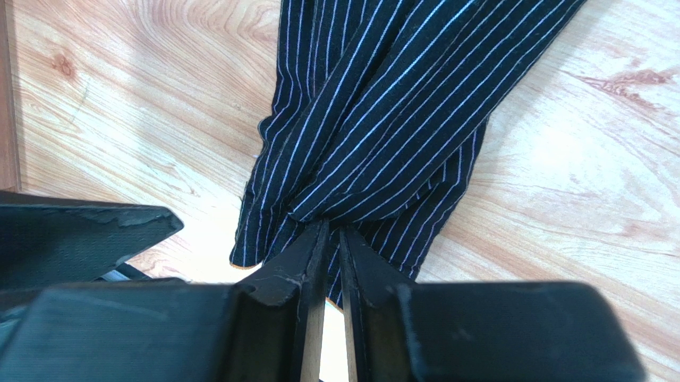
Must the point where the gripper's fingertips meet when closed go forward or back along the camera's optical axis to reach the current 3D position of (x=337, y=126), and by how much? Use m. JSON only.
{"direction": "back", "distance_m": 0.026}

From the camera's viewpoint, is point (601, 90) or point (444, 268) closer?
point (601, 90)

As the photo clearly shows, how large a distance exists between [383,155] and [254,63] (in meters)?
0.076

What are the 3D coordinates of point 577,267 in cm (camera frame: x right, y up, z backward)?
(9.7, -3.1, -13.5)

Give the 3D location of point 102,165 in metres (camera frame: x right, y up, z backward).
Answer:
(-0.143, 0.015, -0.208)

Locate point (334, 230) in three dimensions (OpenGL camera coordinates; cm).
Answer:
(0.0, -1.6, -13.6)

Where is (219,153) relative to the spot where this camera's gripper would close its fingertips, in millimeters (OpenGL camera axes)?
(-59, 36, -26)

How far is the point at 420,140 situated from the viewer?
118 millimetres

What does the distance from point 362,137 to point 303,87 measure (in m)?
0.040

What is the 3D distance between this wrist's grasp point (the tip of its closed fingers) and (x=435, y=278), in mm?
53

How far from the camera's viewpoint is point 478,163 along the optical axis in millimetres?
135

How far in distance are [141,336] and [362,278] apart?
5.8 cm

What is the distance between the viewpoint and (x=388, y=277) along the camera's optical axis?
0.277 feet

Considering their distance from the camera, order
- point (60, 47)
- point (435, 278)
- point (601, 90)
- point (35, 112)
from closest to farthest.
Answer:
point (601, 90), point (435, 278), point (60, 47), point (35, 112)

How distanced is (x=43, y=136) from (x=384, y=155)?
227mm

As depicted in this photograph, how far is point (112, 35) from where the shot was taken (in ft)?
0.568

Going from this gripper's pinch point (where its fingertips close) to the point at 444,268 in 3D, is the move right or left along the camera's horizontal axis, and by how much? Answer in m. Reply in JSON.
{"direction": "right", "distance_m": 0.050}

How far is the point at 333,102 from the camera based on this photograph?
122 mm

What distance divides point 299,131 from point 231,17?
6.7cm

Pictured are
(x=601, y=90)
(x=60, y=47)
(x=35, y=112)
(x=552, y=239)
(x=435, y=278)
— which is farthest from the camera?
(x=35, y=112)

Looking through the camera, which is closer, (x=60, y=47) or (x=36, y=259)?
(x=36, y=259)

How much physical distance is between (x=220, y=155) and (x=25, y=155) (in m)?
0.160

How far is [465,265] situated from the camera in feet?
0.496

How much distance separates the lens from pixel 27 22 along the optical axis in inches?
7.43

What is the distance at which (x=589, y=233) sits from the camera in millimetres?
130

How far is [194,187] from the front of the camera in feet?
0.620
